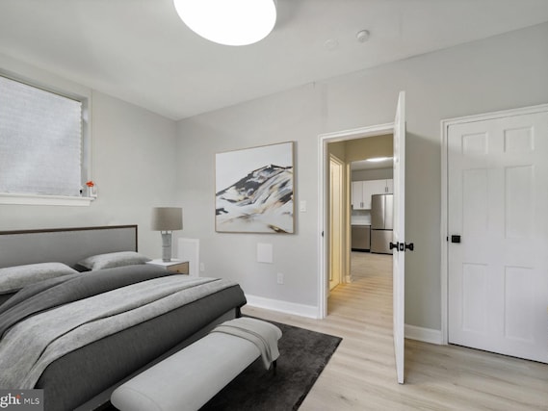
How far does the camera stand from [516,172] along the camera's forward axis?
199 cm

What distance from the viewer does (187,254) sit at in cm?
401

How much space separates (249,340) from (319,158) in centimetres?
202

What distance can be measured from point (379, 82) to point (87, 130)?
3347 millimetres

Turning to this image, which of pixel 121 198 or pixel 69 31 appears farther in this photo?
pixel 121 198

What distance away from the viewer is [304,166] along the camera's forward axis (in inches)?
119

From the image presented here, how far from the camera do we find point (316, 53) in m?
2.39

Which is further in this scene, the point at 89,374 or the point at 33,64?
the point at 33,64

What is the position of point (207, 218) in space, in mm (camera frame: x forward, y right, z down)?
(3816, -974, 187)

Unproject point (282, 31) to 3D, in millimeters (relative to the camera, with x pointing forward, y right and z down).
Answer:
(2089, 78, -1437)

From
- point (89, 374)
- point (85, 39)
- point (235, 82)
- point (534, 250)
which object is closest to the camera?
point (89, 374)

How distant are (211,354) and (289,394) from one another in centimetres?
66

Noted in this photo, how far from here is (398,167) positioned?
192 centimetres

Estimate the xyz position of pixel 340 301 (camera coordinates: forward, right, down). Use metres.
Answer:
(3.38, 0.91, 1.30)

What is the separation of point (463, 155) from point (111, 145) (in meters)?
3.91

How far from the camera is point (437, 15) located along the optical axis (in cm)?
189

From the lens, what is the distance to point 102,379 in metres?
1.20

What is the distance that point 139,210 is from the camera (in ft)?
11.9

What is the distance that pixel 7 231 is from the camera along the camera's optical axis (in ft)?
7.62

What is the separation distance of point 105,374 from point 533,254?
2963mm

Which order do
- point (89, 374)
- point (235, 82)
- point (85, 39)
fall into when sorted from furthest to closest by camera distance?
point (235, 82) → point (85, 39) → point (89, 374)

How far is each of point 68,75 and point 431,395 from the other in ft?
14.3

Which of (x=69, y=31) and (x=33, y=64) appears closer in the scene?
(x=69, y=31)
